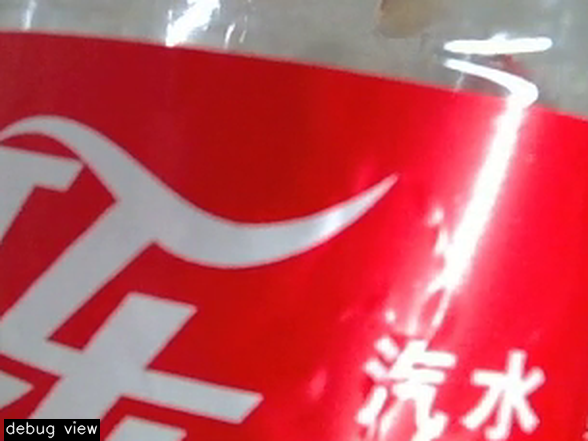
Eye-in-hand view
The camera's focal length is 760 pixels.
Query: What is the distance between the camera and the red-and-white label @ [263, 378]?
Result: 49 millimetres.
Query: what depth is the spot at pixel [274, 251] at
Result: 49 millimetres.
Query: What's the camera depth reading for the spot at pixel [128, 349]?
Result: 49 millimetres.
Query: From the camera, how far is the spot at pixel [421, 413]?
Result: 51 millimetres.
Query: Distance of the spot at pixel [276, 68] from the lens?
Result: 48 millimetres.
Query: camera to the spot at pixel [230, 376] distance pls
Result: 49 millimetres.
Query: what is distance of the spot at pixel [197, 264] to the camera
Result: 49 millimetres.
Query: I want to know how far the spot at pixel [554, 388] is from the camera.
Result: 55 millimetres.
